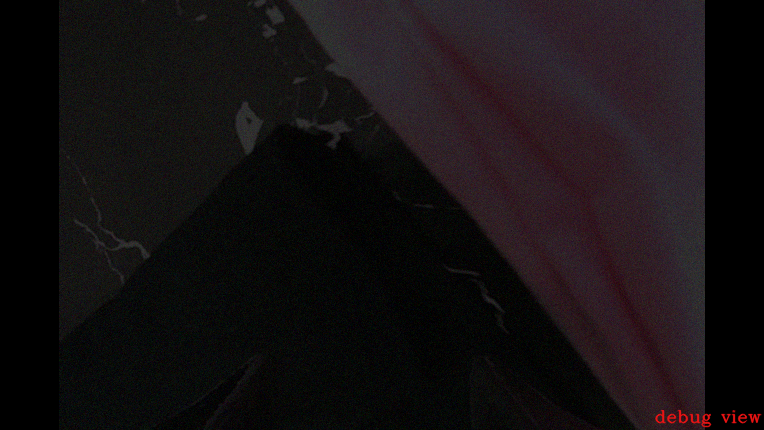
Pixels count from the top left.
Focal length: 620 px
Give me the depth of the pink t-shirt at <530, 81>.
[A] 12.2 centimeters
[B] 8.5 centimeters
A
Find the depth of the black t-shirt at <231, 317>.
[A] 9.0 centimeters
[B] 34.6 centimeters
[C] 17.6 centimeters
C
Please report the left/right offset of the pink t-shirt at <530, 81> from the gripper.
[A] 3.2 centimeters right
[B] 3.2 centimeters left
A
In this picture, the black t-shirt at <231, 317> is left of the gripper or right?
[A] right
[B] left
B
